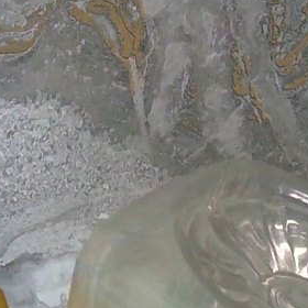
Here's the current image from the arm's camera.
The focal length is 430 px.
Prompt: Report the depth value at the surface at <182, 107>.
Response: about 0.116 m

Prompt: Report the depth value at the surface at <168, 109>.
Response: about 0.119 m

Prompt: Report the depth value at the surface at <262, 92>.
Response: about 0.103 m

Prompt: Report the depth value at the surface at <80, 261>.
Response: about 0.135 m

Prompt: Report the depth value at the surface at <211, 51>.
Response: about 0.110 m

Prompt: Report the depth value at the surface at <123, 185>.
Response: about 0.129 m

